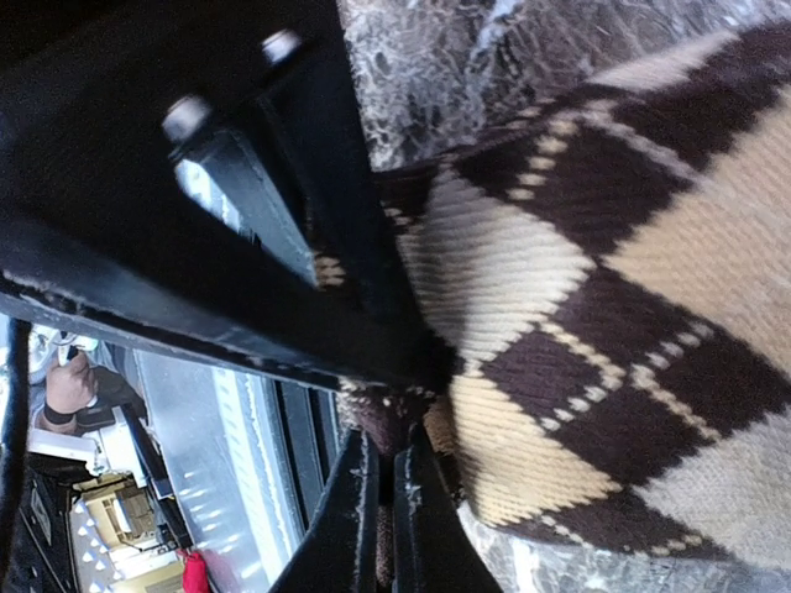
The lateral shift required before the jaws line up with the argyle sock at (593,284) is 3 centimeters right.
In camera coordinates, the argyle sock at (593,284) has a depth of 6 centimeters.
